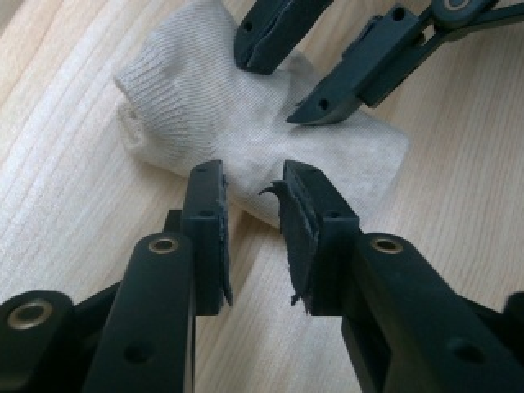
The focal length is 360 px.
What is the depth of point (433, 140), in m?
0.150
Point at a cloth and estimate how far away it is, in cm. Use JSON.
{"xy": [205, 110], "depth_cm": 10.3}
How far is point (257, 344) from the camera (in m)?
0.119
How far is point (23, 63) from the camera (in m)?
0.137
